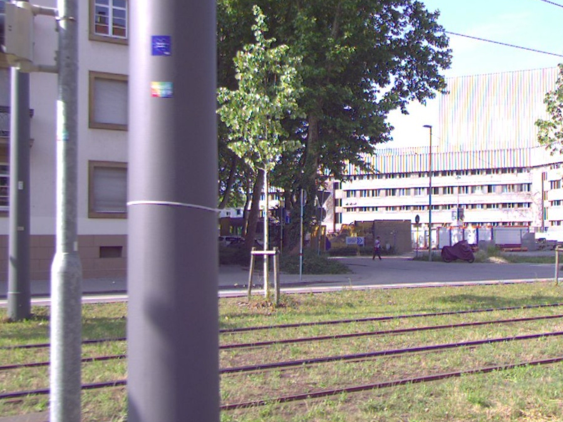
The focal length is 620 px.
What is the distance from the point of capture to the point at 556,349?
8.00 metres

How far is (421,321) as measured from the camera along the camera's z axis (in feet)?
35.6

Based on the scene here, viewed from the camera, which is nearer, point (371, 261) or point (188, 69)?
point (188, 69)

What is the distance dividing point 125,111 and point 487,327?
879 cm

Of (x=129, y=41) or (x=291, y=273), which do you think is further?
(x=291, y=273)

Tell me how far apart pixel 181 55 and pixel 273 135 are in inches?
421

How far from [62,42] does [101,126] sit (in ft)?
67.6

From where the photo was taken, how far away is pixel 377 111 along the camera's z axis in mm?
25144

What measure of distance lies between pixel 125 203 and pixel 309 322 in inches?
342

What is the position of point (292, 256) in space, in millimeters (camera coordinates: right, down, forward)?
(553, 1891, 26598)

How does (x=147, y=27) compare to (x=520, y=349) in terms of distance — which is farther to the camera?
(x=520, y=349)

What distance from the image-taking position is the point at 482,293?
1474cm

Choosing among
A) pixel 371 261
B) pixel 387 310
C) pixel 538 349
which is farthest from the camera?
pixel 371 261

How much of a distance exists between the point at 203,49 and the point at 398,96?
87.3 ft

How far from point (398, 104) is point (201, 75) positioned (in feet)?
87.0

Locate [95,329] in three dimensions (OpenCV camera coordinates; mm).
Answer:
(-3096, 1910, 10545)

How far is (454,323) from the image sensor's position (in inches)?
411

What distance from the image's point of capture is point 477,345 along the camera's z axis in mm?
8172

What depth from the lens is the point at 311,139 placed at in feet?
88.5

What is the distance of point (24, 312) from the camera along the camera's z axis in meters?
11.5

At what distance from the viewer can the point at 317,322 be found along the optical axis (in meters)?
10.8

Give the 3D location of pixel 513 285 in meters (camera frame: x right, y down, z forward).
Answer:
(6.31, 1.95, 16.29)

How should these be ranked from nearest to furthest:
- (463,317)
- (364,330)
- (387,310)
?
1. (364,330)
2. (463,317)
3. (387,310)
